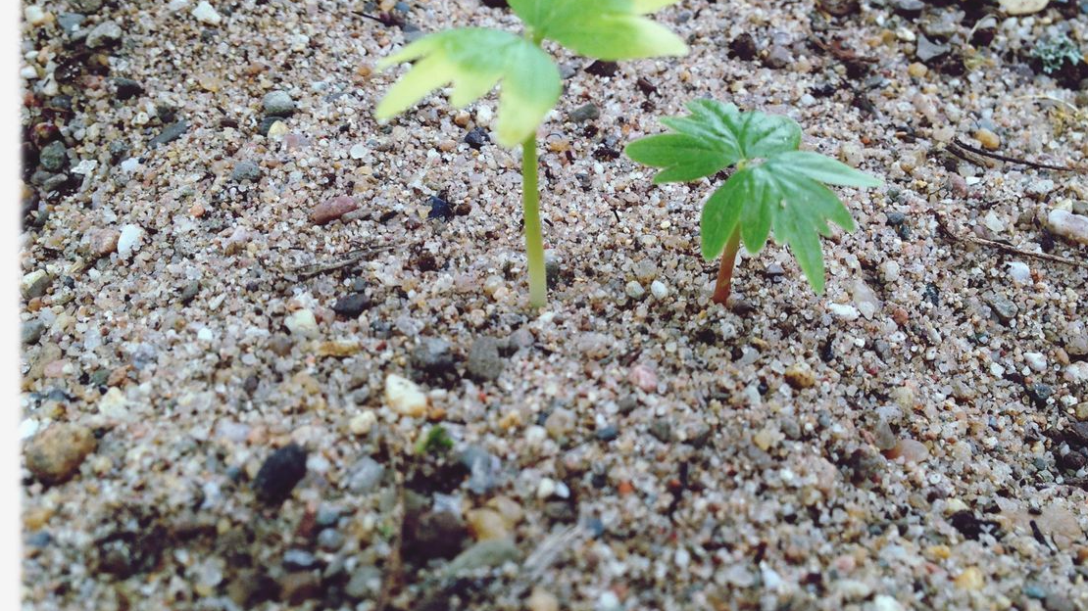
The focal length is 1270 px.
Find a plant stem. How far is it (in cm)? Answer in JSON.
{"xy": [533, 224], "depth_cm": 18.0}
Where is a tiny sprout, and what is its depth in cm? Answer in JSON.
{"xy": [522, 62], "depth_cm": 15.8}
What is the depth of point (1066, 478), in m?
0.197
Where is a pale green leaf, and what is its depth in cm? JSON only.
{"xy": [477, 76], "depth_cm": 15.6}
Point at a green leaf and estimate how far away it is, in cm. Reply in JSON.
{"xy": [755, 181], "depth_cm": 17.7}
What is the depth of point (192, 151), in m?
0.215
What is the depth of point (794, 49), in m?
0.247
